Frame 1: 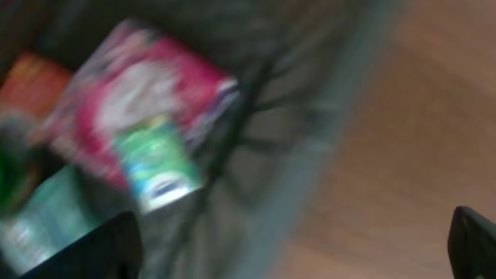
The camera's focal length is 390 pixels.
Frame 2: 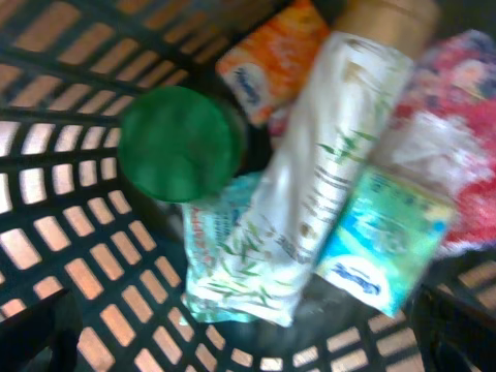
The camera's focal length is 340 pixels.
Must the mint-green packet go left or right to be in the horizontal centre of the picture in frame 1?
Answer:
right
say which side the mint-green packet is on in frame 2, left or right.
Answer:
right
